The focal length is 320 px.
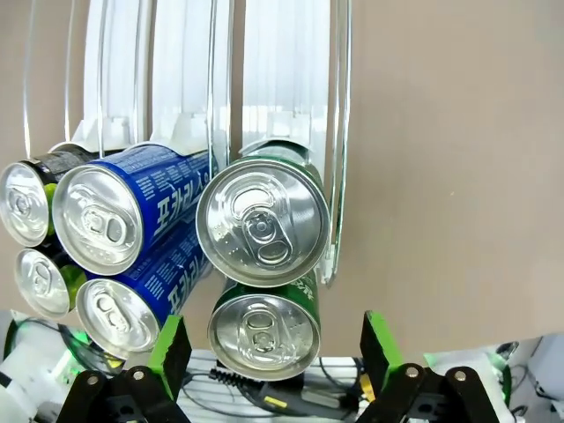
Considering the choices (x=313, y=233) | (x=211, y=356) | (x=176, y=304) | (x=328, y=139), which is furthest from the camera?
(x=211, y=356)

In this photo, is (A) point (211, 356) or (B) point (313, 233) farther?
(A) point (211, 356)

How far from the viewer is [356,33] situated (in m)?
0.21

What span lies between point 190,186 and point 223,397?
52.1 cm

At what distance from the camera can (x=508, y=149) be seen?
0.23m

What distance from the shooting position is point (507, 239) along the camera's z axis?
259mm

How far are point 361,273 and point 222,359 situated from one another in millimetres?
172

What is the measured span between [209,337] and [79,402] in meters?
0.07

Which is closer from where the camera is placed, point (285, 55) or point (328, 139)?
point (285, 55)

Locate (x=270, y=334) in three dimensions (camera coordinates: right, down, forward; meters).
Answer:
(-0.005, 0.048, 0.130)

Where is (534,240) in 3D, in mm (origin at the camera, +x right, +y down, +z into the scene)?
(262, 20, 258)

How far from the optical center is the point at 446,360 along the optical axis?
0.47 meters

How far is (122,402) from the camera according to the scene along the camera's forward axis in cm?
8.4

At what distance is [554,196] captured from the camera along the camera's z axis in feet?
0.79

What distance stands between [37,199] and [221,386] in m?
0.51

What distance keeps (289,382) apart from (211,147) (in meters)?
0.43

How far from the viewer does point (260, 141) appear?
236 mm

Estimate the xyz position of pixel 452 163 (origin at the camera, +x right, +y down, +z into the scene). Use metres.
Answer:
(0.144, -0.048, 0.240)

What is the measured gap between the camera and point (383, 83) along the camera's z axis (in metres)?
0.22

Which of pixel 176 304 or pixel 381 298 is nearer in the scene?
pixel 176 304

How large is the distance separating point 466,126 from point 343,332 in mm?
224

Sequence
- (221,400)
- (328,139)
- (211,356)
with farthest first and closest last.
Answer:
(221,400), (211,356), (328,139)

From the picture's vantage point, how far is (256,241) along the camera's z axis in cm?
11.7
